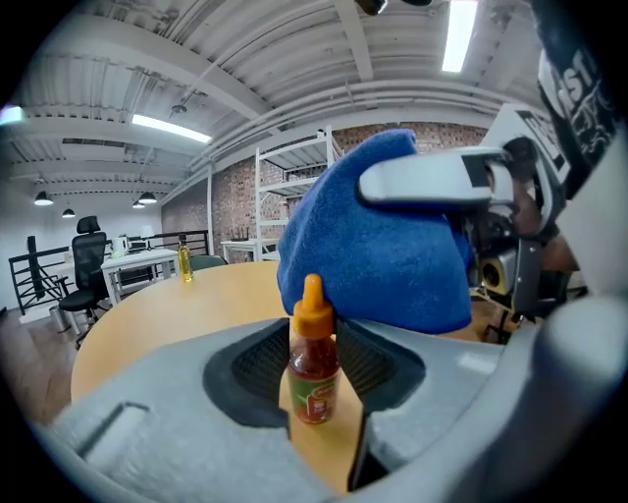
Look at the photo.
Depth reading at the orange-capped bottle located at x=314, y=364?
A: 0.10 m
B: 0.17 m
A
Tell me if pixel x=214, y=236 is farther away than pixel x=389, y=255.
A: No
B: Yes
B
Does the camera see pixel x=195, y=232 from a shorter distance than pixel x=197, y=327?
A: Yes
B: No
B
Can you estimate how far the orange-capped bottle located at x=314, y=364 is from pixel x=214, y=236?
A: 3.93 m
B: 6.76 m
A
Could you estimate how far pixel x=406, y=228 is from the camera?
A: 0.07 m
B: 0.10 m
B
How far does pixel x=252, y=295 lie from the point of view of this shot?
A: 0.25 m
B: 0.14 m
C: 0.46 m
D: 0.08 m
C
